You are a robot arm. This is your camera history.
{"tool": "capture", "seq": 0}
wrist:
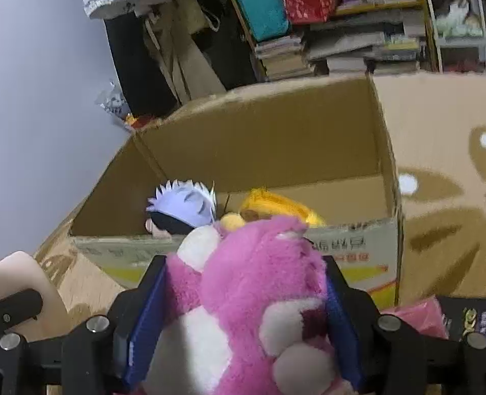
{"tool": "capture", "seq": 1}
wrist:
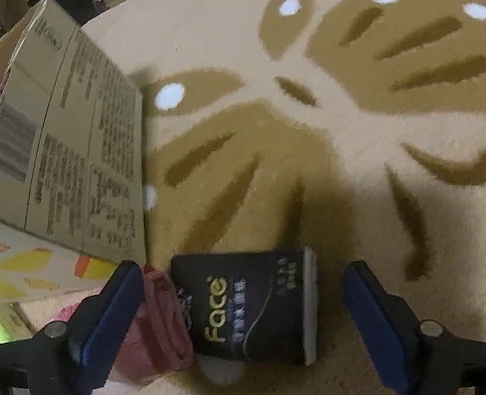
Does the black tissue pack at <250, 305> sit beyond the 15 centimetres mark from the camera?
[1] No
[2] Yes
[1]
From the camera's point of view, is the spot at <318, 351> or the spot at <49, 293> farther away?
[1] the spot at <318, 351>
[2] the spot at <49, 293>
[2]
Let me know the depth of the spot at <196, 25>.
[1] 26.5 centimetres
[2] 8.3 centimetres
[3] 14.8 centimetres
[1]
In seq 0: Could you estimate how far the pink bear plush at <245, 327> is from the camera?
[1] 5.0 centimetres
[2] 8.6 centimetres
[2]
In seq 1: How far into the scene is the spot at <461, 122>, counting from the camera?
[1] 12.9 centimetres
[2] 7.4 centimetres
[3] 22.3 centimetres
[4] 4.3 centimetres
[1]
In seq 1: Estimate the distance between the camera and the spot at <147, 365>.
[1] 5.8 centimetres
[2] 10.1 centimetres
[2]
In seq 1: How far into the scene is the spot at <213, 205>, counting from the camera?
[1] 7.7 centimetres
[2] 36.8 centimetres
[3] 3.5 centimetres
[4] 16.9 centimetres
[4]
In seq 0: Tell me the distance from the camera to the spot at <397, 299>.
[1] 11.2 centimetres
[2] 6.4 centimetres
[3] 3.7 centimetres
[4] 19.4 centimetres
[4]
